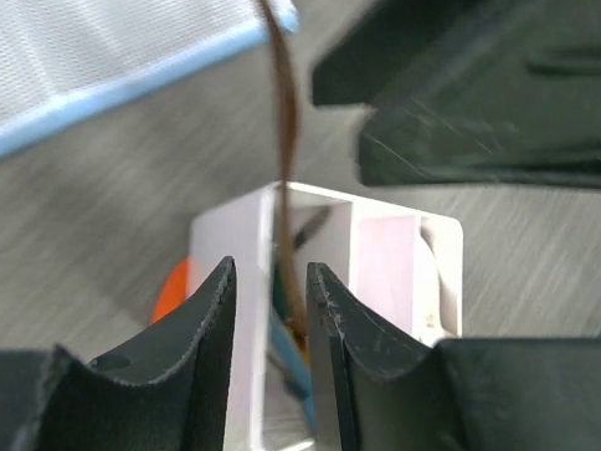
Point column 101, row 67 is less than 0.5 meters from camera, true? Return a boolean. true
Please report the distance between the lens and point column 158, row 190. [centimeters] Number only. 28.4
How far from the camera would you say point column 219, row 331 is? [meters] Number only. 0.097
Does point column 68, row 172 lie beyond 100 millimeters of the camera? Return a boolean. true
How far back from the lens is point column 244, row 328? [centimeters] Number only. 17.4
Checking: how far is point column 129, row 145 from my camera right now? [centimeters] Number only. 27.8
